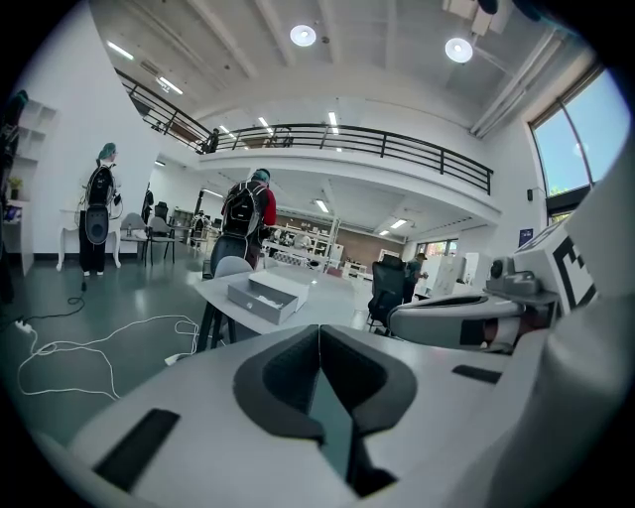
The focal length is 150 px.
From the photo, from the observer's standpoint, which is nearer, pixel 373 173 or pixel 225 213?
pixel 225 213

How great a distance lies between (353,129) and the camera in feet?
8.560

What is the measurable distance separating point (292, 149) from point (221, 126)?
11.625 ft

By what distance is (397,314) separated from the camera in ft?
0.374

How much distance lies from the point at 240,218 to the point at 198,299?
1.213 metres

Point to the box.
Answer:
(265, 297)

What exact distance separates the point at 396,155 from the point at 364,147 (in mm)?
663

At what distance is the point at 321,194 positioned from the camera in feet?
14.613

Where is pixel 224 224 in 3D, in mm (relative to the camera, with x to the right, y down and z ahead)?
(-912, -277, 1324)

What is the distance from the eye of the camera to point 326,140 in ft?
9.226

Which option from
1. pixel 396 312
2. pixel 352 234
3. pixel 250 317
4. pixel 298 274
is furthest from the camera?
pixel 352 234

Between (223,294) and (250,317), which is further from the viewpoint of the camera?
(223,294)

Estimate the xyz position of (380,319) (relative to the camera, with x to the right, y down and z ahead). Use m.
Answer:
(0.659, 0.704, 1.423)

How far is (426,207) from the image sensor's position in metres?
3.143

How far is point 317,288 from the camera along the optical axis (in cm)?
95.7

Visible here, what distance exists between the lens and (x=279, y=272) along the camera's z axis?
1113 mm

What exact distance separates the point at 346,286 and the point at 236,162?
397.9 centimetres

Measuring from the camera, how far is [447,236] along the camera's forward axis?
365.2 centimetres
